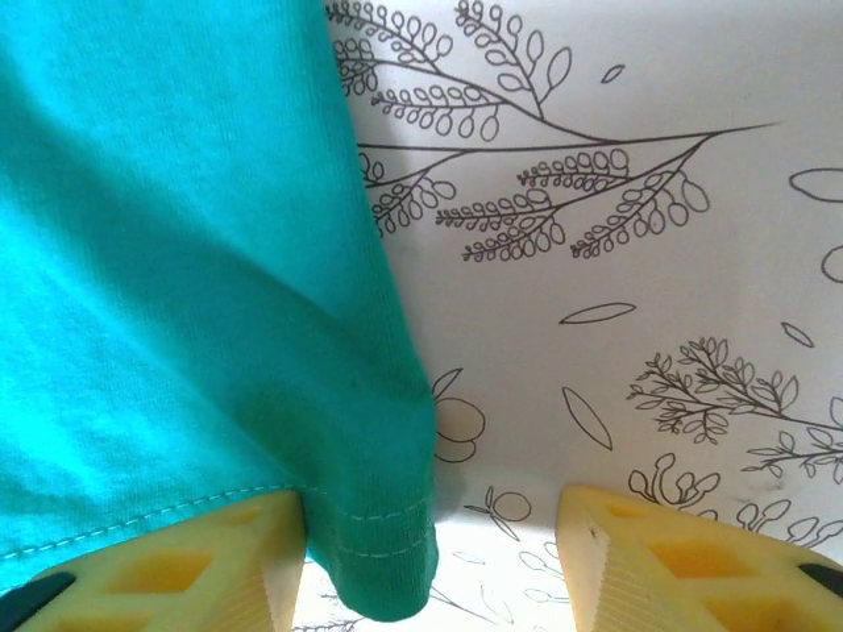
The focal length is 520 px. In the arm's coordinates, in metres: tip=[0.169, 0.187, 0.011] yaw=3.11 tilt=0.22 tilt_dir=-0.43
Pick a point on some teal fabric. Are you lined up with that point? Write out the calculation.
Teal fabric: pixel (206, 348)
Going straight down, the gripper lands at: (431, 511)
Gap right in the image ≈ -0.036 m
Gap up in the image ≈ 0.032 m
Image right, in the arm's axes = (cos(yaw), sin(yaw)) = (cos(3.11), sin(3.11)) = (-1.000, 0.032)
Image up, in the arm's axes = (-sin(yaw), cos(yaw)) = (-0.032, -1.000)
Move = gap right · image right + gap up · image up = -0.036 · (-1.000, 0.032) + 0.032 · (-0.032, -1.000) = (0.035, -0.033) m
Target = tip + move = (0.169, 0.187) + (0.035, -0.033) = (0.204, 0.154) m
Length of the move = √(0.035² + (-0.033)²) = 0.048 m
Lined up (within 0.02 m)? 0.048 ≥ 0.02, so no
